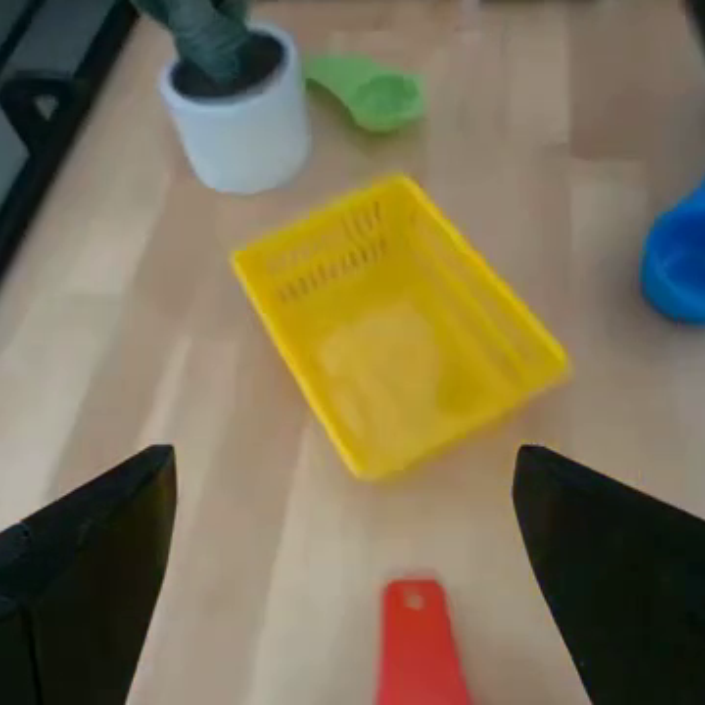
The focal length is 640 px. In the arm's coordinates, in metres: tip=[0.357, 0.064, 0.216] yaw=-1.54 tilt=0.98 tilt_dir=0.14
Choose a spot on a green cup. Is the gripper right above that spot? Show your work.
Green cup: pixel (365, 93)
Spot straight below the gripper: (384, 673)
Gap right in the picture ≈ 0.021 m, ignoring height (the point only appears left of the landing spot because of the viewpoint)
Gap up in the picture ≈ 0.384 m
Picture right, in the arm's axes = (cos(yaw), sin(yaw)) = (cos(-1.54), sin(-1.54)) = (0.031, -1.000)
Picture up, in the arm's axes = (-sin(yaw), cos(yaw)) = (1.000, 0.031)
Move = gap right × picture right + gap up × picture up = 0.021 × (0.031, -1.000) + 0.384 × (1.000, 0.031) = (0.385, -0.009) m
New position = tip + move = (0.357, 0.064) + (0.385, -0.009) = (0.742, 0.055) m
Length of the move = √(0.385² + (-0.009)²) = 0.385 m
Lined up (within 0.02 m)? 0.385 ≥ 0.02, so no
